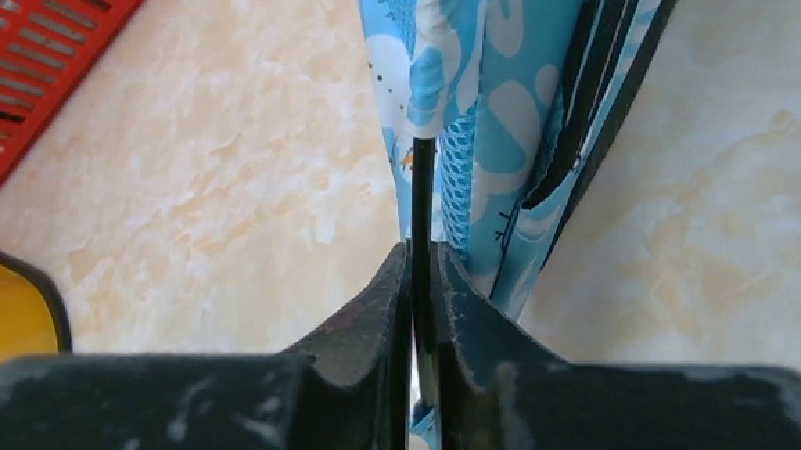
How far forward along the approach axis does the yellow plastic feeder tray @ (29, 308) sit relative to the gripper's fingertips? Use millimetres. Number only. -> 90
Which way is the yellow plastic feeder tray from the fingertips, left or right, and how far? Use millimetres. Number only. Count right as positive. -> -276
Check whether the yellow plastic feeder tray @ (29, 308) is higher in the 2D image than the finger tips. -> no
